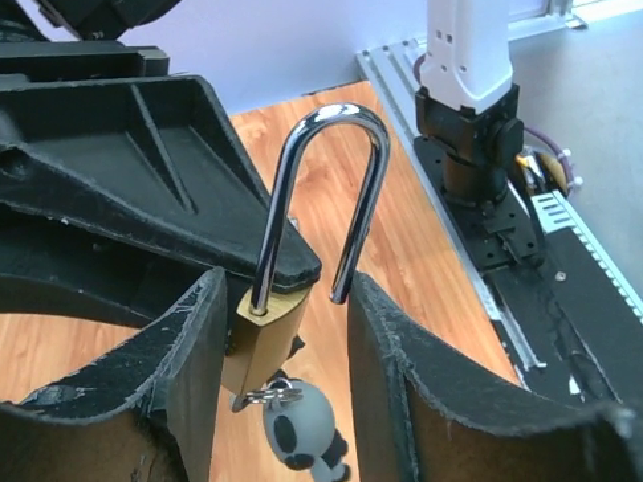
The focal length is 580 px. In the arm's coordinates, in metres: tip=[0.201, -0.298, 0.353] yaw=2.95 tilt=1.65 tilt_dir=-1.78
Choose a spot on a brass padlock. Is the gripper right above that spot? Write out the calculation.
Brass padlock: at (268, 313)
Going straight down, the gripper lands at: (287, 280)
Error right in the picture ≈ -0.004 m
Error up in the picture ≈ -0.009 m
Picture right, in the arm's axes = (cos(yaw), sin(yaw)) = (cos(2.95), sin(2.95)) = (-0.982, 0.190)
Picture up, in the arm's axes = (-sin(yaw), cos(yaw)) = (-0.190, -0.982)
Move = error right × picture right + error up × picture up = -0.004 × (-0.982, 0.190) + (-0.009) × (-0.190, -0.982) = (0.006, 0.008) m
New position = tip + move = (0.201, -0.298) + (0.006, 0.008) = (0.207, -0.290) m
Length of the move = √(0.006² + 0.008²) = 0.010 m
Lined up (within 0.02 m)? 0.010 < 0.02, so yes
